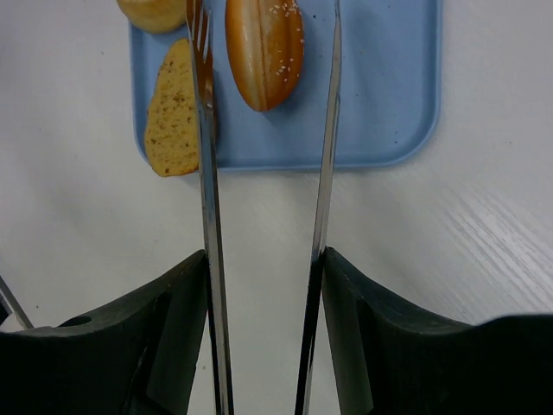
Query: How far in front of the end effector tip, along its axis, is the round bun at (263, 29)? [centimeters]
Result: Approx. 11cm
